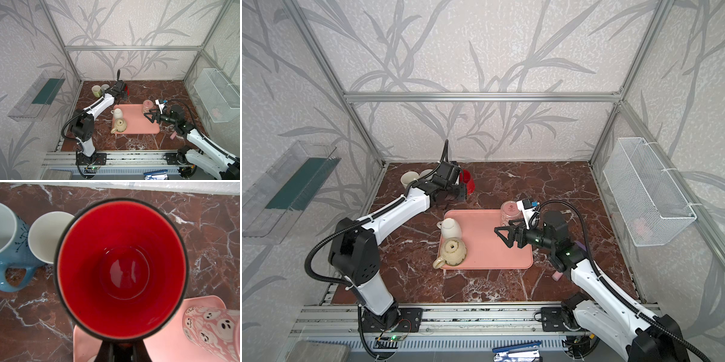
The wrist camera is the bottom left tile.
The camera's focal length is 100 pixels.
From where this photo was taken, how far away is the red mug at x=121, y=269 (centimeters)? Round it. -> Approximately 14 centimeters.
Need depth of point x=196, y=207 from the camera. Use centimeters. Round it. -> 33 centimeters.
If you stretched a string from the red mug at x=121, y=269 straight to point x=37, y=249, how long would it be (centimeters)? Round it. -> I'd say 14 centimeters.
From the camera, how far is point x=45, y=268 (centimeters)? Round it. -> Close to 25 centimeters.
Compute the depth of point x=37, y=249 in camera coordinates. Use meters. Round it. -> The camera is 0.17 meters from point x=37, y=249.
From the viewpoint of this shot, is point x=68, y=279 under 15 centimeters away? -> yes
